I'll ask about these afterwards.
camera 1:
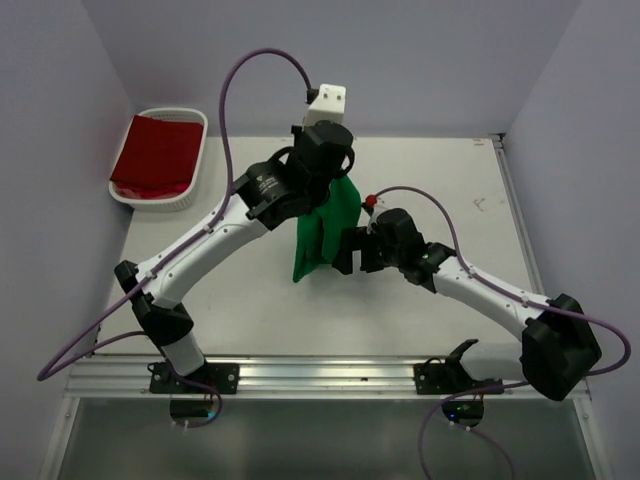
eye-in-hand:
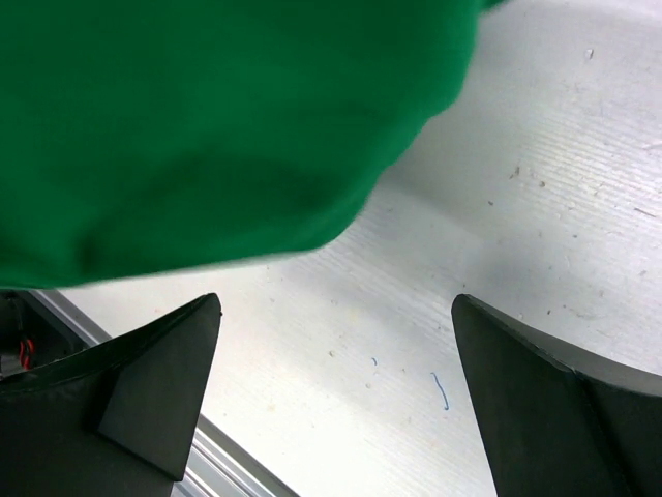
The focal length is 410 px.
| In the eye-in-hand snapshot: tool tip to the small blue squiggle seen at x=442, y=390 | 132 mm. |
